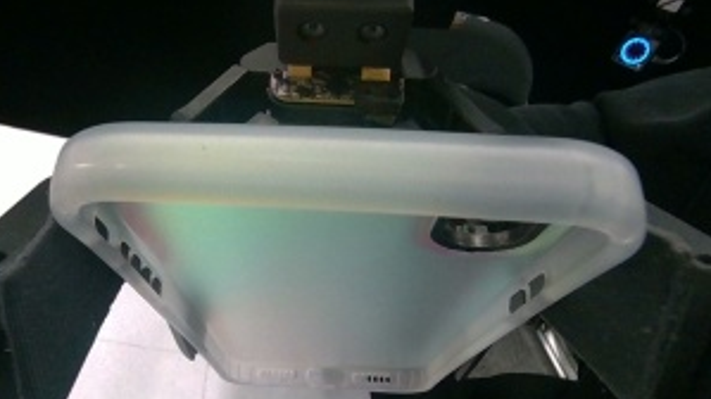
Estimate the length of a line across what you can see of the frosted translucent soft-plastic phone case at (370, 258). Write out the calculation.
Physical size: about 7.8 cm
Opposite edges: (97, 252), (615, 265)
Size in the image = sqrt((615 - 97)^2 + (265 - 252)^2) = 518 px
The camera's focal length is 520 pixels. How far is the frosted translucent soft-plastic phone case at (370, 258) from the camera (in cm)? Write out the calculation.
Distance from the camera = focal length * physical size / size in the image = 520 * 7.8 / 518 = 7.8 cm
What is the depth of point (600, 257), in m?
0.07
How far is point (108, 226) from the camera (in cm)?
7.9
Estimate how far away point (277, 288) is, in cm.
10.1
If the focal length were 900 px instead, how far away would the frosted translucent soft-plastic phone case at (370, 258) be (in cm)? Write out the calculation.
Distance from the camera = focal length * physical size / size in the image = 900 * 7.8 / 518 = 13.6 cm
